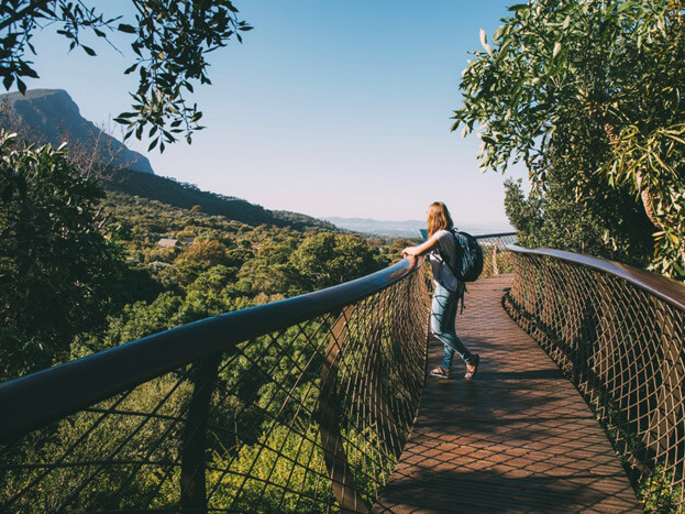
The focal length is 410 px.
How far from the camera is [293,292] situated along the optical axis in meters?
36.9

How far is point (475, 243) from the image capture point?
133 inches

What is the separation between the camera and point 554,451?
2.39 m

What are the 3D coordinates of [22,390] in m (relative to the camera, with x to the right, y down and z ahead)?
(-0.47, 0.20, 0.63)

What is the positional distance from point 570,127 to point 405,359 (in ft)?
15.5

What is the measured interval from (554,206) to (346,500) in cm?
1201

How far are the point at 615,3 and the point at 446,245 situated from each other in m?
3.06

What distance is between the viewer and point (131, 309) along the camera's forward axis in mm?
25051

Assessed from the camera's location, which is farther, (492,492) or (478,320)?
(478,320)

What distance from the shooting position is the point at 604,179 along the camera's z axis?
20.6 feet

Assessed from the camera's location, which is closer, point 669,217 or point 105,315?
point 669,217

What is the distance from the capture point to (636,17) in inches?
166

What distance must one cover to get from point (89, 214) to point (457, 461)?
5258mm

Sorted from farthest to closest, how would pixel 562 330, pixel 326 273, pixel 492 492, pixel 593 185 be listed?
pixel 326 273 > pixel 593 185 > pixel 562 330 > pixel 492 492

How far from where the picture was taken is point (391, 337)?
10.3 feet

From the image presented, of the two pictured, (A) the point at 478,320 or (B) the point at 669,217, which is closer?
(B) the point at 669,217

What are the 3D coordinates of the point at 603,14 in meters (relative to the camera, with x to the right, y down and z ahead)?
(2.73, -2.53, 4.18)

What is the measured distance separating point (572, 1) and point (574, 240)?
8.10 m

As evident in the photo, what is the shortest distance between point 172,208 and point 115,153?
72663 mm

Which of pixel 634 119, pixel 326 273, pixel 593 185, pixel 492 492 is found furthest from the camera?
pixel 326 273

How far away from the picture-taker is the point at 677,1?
4476 millimetres

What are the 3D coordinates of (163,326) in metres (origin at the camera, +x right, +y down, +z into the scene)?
(-9.92, 3.86, 23.14)

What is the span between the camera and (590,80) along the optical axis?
5.23 m
